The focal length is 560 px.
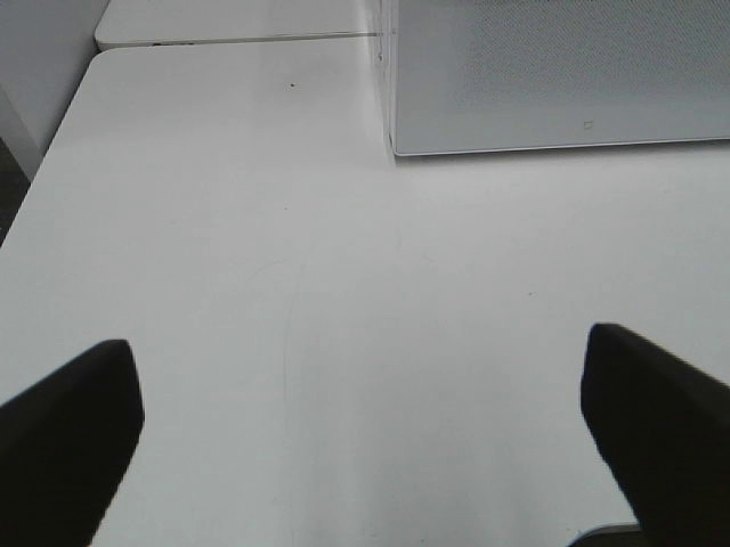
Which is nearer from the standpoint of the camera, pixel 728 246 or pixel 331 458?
pixel 331 458

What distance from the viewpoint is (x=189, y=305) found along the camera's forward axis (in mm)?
442

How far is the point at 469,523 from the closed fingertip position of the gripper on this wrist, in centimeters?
25.7

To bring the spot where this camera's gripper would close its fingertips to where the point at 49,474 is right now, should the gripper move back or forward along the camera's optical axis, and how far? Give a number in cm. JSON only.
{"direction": "back", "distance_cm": 3.2}

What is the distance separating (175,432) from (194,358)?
0.055 metres

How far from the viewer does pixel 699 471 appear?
0.280ft

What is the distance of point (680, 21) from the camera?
1.444 feet

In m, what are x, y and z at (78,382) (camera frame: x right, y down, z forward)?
(-0.049, 0.023, 0.098)

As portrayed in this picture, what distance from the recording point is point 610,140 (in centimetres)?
53.3

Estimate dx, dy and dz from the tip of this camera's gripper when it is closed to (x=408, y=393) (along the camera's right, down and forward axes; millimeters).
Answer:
(32, 68, 268)

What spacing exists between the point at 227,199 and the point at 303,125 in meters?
0.126

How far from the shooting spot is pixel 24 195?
0.573m

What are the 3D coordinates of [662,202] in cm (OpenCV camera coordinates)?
(26.4, -4.1, 50.1)

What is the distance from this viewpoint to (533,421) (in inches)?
14.70

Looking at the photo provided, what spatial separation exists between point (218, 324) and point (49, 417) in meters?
0.347

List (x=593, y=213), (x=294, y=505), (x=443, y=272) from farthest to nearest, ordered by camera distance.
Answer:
(x=593, y=213), (x=443, y=272), (x=294, y=505)

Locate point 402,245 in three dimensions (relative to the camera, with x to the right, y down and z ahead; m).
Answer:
(0.033, -0.003, 0.477)

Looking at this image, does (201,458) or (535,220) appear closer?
(201,458)

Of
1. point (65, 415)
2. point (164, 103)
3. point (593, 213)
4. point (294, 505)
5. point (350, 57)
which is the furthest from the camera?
point (350, 57)

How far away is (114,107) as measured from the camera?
24.47 inches

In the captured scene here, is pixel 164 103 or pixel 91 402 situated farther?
pixel 164 103

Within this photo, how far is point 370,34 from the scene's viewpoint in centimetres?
70.9

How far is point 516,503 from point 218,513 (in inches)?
7.04

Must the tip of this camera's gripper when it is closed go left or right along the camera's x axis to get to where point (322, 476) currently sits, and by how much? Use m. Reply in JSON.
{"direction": "left", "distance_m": 0.025}

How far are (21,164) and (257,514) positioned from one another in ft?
1.493

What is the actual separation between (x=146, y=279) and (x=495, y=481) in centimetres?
30.5

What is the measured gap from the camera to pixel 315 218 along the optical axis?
1.644 feet
